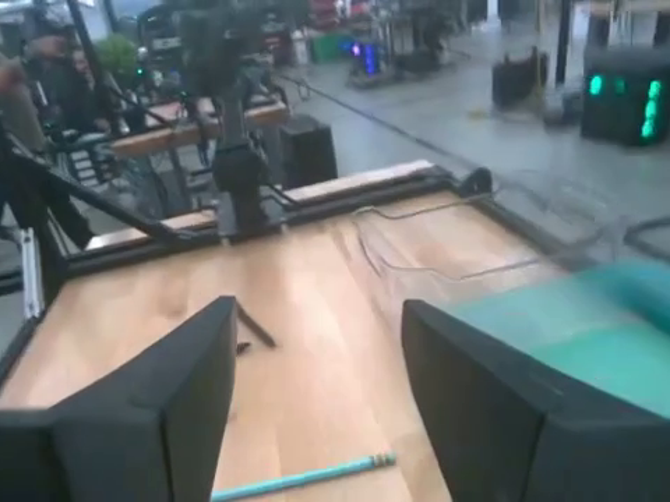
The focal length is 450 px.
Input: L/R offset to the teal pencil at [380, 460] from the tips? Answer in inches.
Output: Right 2.8 inches.
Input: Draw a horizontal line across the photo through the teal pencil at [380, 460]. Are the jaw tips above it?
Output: Yes.
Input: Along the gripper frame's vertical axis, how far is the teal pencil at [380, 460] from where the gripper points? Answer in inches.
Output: Down 9.2 inches.
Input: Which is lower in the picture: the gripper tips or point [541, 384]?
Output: Point [541, 384].
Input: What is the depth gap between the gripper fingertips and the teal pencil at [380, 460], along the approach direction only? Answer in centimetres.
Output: 18.7 centimetres.
